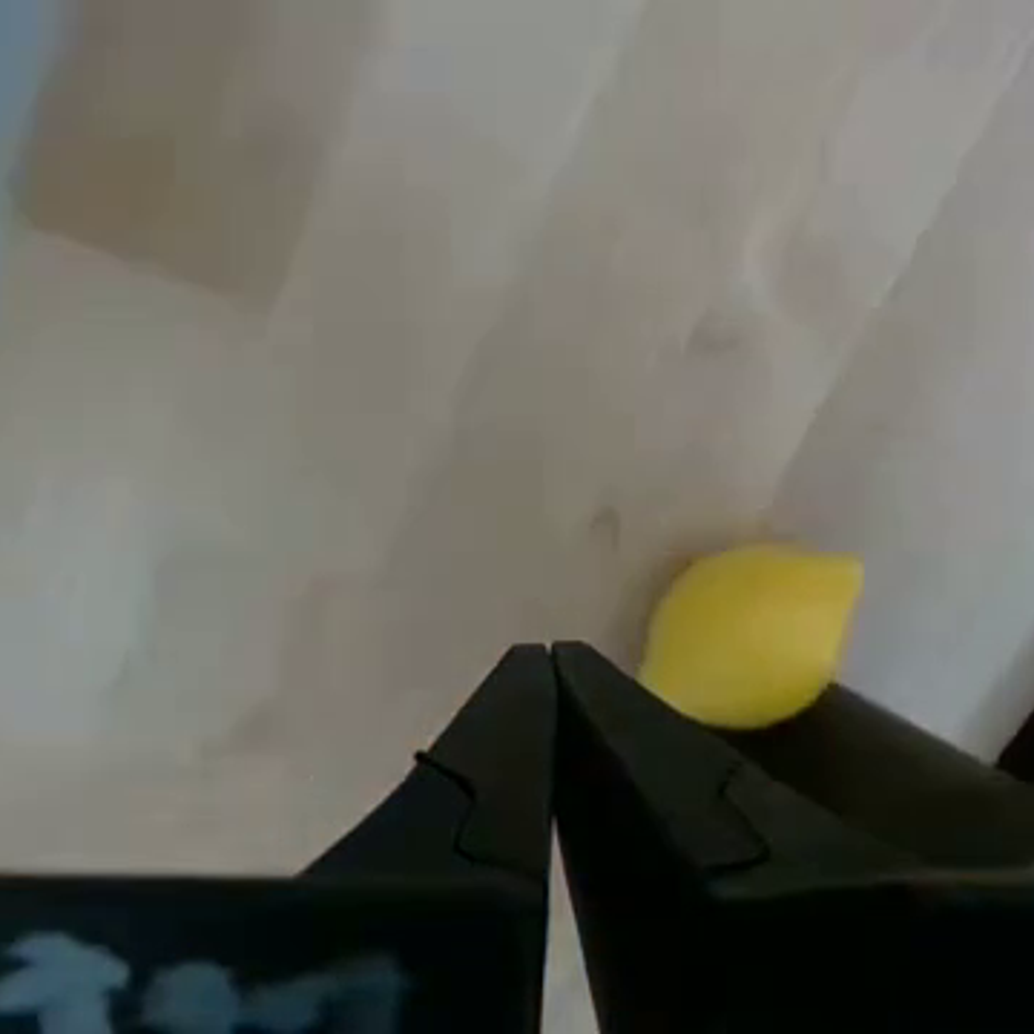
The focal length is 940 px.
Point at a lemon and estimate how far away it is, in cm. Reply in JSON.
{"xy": [753, 633], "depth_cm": 21.7}
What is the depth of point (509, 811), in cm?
6.5
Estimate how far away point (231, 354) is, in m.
0.184
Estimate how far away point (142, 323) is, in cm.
17.6
